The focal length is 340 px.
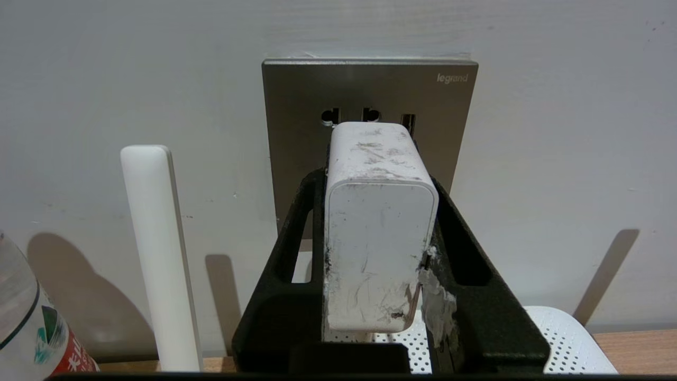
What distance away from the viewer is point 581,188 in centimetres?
19.2

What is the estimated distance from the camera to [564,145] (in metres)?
0.177

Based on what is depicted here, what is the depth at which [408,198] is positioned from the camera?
0.290 feet

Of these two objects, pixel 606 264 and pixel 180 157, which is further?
pixel 606 264

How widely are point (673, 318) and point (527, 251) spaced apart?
0.529ft

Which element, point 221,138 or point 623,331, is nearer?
point 221,138

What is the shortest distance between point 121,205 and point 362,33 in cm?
14.4

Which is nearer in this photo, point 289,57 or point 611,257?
point 289,57

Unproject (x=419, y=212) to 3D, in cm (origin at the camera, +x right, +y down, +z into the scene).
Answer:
(2.1, 0.4, 9.0)

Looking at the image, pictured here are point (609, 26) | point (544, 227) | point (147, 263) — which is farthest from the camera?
point (544, 227)

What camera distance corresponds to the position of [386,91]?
145 mm

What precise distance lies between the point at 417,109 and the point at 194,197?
11.7 cm

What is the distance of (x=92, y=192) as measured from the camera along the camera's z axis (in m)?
0.168

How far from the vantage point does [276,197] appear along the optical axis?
0.167m

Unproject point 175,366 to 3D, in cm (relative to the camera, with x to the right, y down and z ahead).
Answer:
(-6.0, 6.3, 12.6)

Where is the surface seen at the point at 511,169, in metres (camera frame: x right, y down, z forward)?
(0.092, -0.014, 0.181)

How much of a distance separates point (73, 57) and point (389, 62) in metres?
0.129

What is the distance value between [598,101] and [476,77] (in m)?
0.072

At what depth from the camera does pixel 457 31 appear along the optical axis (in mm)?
146

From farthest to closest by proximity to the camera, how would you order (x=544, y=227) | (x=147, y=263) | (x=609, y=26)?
(x=544, y=227) > (x=609, y=26) > (x=147, y=263)

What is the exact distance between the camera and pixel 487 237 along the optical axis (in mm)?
203

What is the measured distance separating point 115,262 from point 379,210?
17.2 centimetres

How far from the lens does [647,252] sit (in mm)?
224
